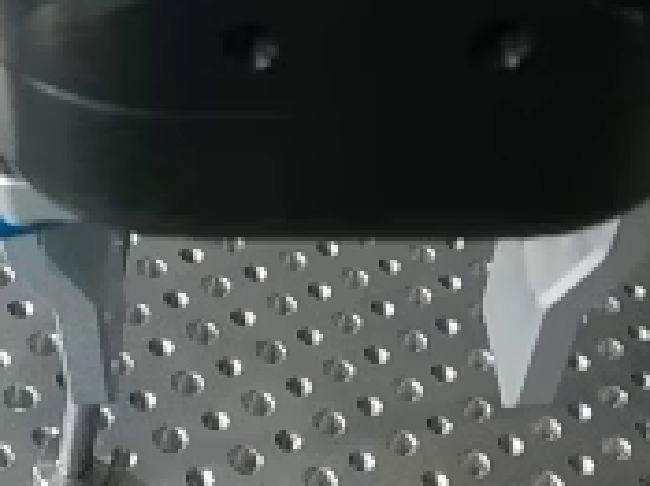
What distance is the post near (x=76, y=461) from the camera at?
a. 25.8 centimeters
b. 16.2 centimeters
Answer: a.
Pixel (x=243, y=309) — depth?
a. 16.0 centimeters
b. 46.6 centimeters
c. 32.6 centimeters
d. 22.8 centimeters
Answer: c.
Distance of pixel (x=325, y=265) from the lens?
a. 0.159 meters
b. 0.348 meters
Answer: b.
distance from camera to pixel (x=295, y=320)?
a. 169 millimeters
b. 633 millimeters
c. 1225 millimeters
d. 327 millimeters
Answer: d.
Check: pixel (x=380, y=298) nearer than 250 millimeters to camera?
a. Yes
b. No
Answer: b.
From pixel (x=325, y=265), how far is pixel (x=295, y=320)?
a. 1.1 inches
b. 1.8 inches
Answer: a.
